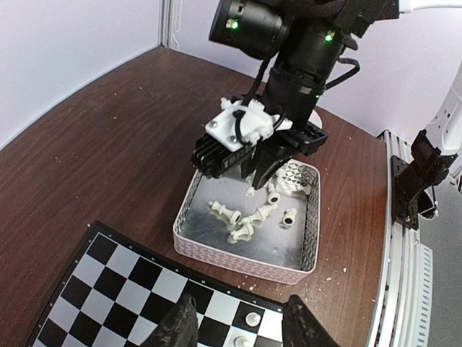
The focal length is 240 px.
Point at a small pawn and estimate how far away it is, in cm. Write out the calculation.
Position in the image: (233, 216)
Opposite edges: (211, 207), (239, 219)
Size in pixels = sqrt((239 - 211)^2 + (219 - 207)^2) = 30 px
Real size: about 4.2 cm
Distance = focal length * real size / size in pixels = 240 * 4.2 / 30 = 33.6 cm
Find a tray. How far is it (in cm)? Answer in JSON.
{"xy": [279, 254], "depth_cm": 31.1}
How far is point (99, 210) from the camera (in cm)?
30.1
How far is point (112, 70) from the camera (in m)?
0.52
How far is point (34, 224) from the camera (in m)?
0.26
